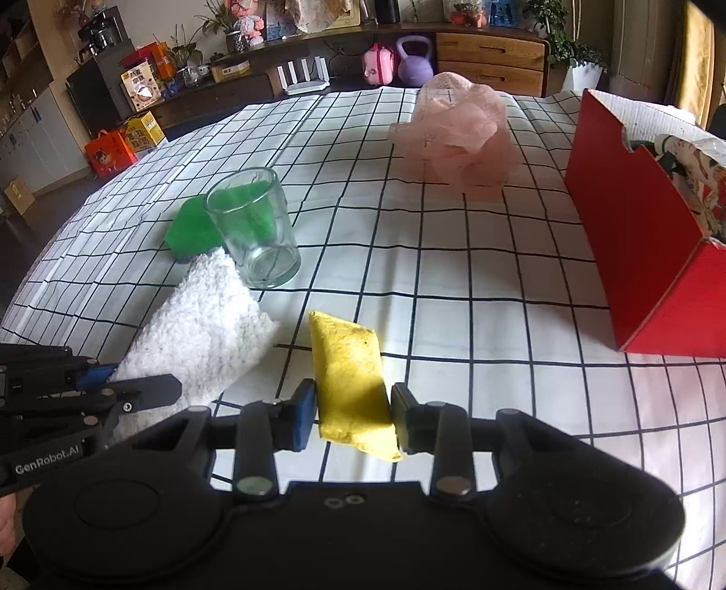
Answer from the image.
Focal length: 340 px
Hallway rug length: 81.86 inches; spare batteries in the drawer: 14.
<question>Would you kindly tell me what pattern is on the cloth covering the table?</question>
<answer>Dark grid lines on white</answer>
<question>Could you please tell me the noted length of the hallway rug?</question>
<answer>The hallway rug is noted as 81.86 inches long.</answer>
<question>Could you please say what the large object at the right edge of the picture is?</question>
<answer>It is an open red box with some things inside it.</answer>
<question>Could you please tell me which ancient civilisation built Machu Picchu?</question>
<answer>The Inca</answer>
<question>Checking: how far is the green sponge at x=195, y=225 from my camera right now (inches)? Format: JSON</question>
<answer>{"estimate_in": 10.4}</answer>
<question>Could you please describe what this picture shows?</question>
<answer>A black gripper holds a small yellow packet over a table, with a white cloth, a clear glass, a green item, a sheer pink bundle and a red box around it, and a room with shelves and drawers behind.</answer>
